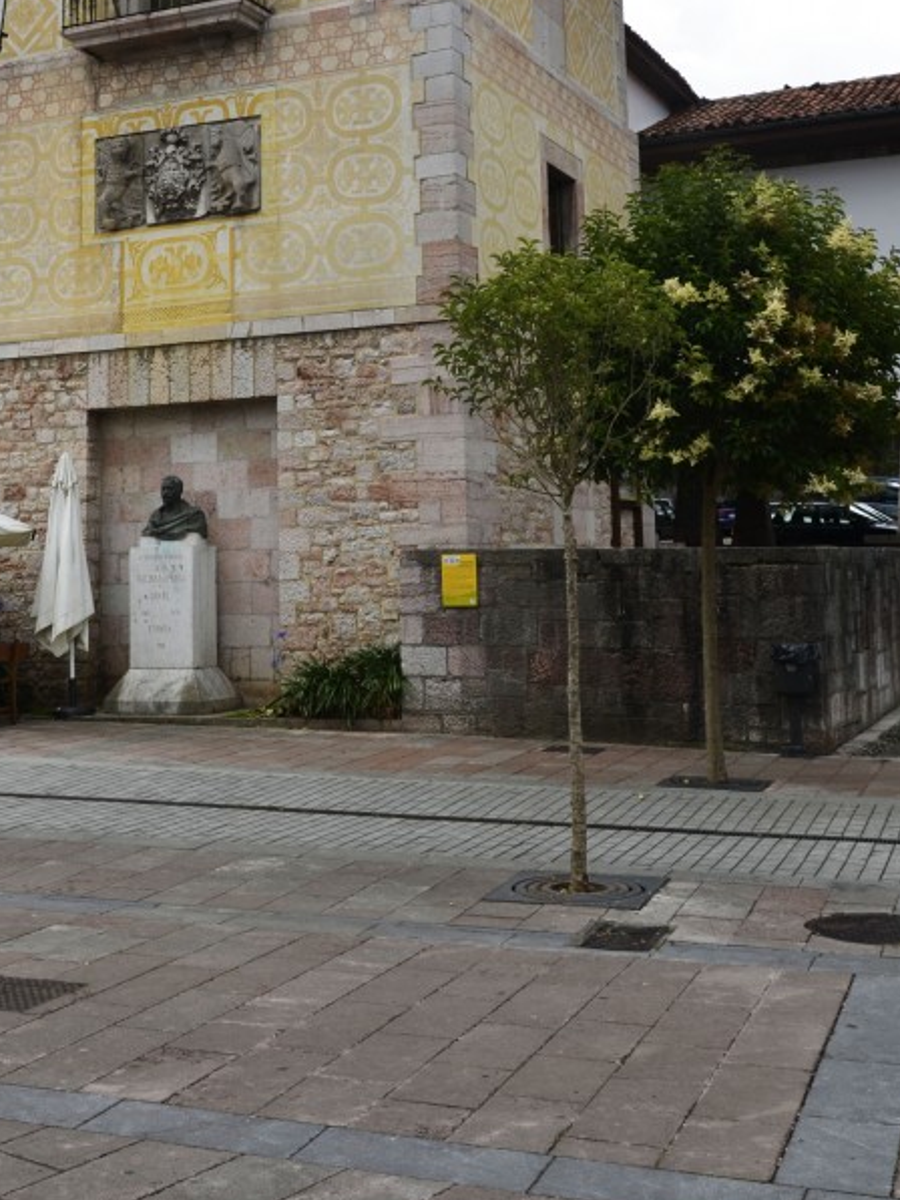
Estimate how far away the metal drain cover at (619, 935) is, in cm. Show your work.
Endpoints: (582, 934), (666, 940)
Physical size ~ 35.2 cm
Size in pixels = sqrt((666 - 582)**2 + (940 - 934)**2) = 84 px
Focal length ~ 1660 px
Distance = focal length * physical size / size in pixels = 1660 * 35.2 / 84 = 695.6 cm
